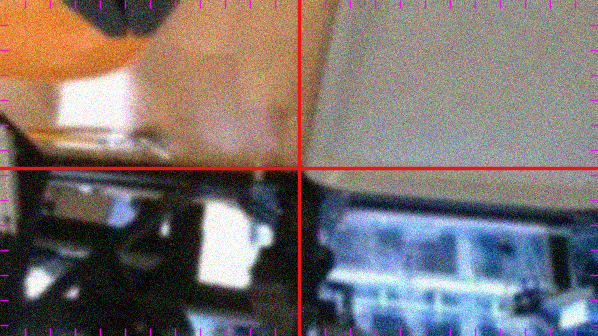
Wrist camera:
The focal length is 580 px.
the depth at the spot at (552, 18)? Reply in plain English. The range from the camera to the spot at (552, 18) is 397 millimetres.
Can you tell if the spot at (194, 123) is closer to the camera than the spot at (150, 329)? No.
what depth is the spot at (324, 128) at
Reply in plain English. Measured from the camera, the spot at (324, 128) is 570 millimetres away.
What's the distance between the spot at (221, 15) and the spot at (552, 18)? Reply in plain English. Measured point to point, the spot at (221, 15) and the spot at (552, 18) are 215 millimetres apart.
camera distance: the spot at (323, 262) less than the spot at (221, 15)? No.
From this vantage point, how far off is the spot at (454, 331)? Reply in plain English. Looking through the camera, the spot at (454, 331) is about 2958 millimetres away.
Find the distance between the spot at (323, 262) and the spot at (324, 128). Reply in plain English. A string stretched from the spot at (323, 262) to the spot at (324, 128) would measure 233 millimetres.
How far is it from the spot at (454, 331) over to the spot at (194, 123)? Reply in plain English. The spot at (454, 331) and the spot at (194, 123) are 2617 millimetres apart.
